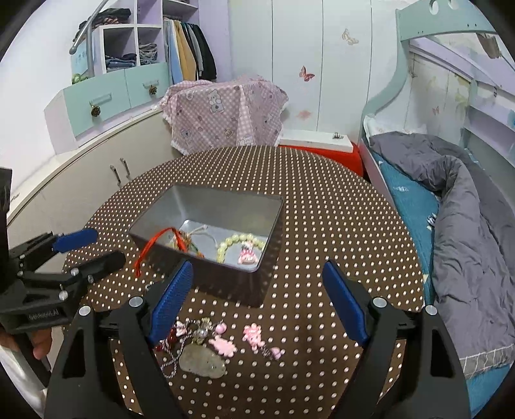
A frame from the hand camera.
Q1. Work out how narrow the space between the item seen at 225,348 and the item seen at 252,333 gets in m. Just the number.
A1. 0.011

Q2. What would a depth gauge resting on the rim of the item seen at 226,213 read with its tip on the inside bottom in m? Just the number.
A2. 0.064

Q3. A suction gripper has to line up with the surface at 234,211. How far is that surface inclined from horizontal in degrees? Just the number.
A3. 89

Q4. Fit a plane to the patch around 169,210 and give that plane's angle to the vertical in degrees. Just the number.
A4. 0

